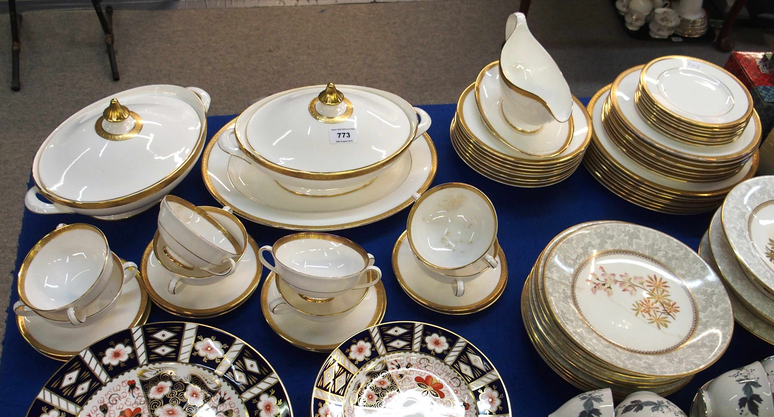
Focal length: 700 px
Query: The stack of dinner plate at x=625, y=309 — depth?
Result: I'd say 85.0cm.
Query: What's the camera depth reading for the white tureen with lid at x=324, y=136?
Result: Its depth is about 94.7cm.
Query: Depth to the floral decorated plate at x=408, y=376, please.
Result: 80.3cm, roughly.
Query: Tell me if the surface at x=764, y=281 is farther away than the surface at x=488, y=142.
Result: no
Query: Please give distance of the floral decorated plate at x=408, y=376 from the white tureen with lid at x=324, y=136.
Result: Approximately 34.0cm.
